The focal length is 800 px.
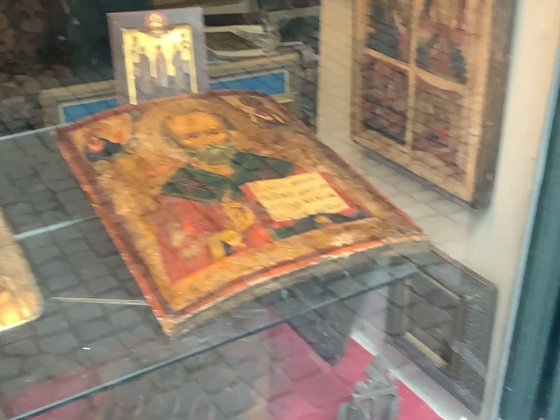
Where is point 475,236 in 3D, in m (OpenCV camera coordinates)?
(0.29, 0.04, 1.21)

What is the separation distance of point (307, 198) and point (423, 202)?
1.19 ft

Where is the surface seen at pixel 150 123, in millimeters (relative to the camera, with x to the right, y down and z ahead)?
(-131, -87, 803)

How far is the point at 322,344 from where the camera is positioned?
3.31ft

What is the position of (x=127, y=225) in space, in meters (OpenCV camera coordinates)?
(-0.15, 0.02, 0.79)

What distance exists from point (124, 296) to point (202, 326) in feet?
0.38

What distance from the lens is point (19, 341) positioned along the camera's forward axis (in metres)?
0.92

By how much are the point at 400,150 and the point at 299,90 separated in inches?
6.8

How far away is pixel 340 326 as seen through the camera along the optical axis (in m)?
1.01

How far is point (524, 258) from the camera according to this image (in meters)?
1.13

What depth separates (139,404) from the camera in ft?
3.05

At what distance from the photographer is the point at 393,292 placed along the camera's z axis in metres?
1.06

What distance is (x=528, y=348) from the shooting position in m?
1.20

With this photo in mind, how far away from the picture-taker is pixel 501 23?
1.07 m

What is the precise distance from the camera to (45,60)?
2.16 feet

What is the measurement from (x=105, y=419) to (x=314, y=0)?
0.53 meters
